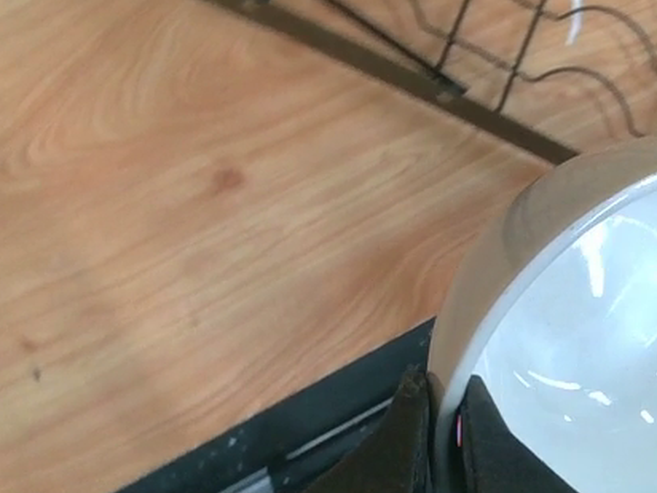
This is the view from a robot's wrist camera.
In camera coordinates, the spot at pixel [499, 441] has a depth of 10 centimetres.
In this image, the depth of the spot at pixel [584, 273] is roughly 18 centimetres.
The estimated depth of the spot at pixel [149, 490] from the camera is 38 centimetres.
